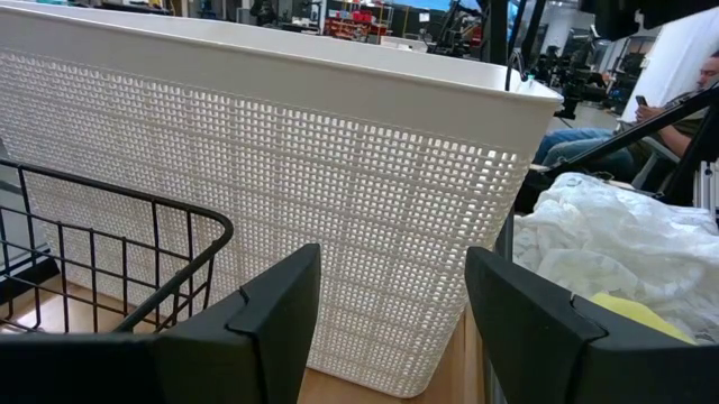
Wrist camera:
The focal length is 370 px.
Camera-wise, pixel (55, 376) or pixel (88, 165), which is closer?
Pixel (55, 376)
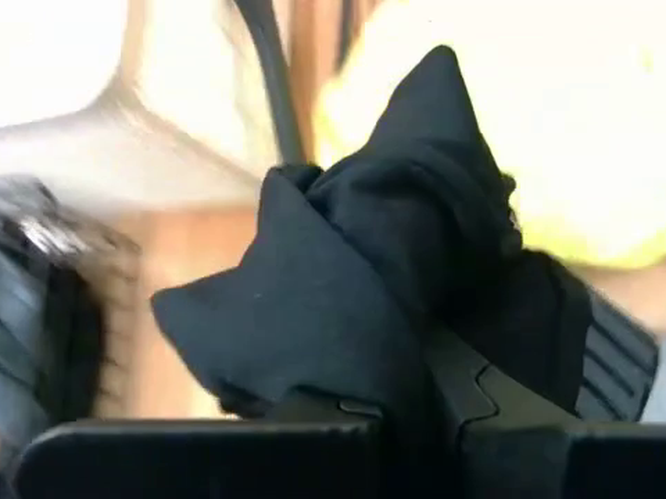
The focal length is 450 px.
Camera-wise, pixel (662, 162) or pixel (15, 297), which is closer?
Pixel (662, 162)
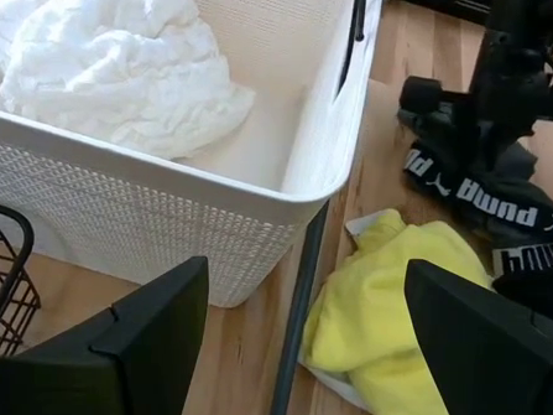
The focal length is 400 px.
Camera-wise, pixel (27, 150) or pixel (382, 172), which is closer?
Pixel (27, 150)
